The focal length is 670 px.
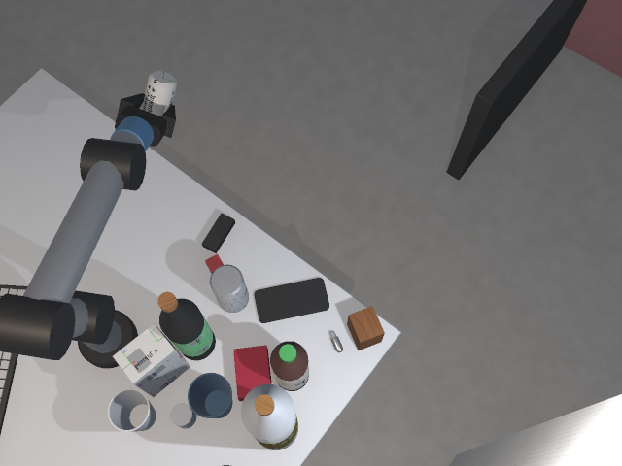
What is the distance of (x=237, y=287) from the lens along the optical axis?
1277 millimetres

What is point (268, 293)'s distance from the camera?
1391mm

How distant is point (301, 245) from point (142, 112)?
1.017 m

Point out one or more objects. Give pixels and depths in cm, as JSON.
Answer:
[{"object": "bottle", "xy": [290, 365], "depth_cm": 117.0}, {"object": "cup", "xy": [210, 396], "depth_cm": 131.6}, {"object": "block", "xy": [219, 233], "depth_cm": 143.0}]

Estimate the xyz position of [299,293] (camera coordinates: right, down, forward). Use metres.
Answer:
(-0.024, 0.127, 1.391)

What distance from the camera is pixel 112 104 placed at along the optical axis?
2.519 metres

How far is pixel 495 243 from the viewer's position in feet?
7.515

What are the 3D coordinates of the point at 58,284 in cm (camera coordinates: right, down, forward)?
(-39.6, 8.2, 102.9)

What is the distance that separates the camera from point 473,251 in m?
2.279

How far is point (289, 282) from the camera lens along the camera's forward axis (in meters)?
1.408

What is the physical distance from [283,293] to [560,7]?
4.332 ft

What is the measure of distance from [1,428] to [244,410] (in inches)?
22.16

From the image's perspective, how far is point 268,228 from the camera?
2.318 metres

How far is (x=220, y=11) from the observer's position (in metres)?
2.680

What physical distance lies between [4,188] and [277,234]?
1.007 m
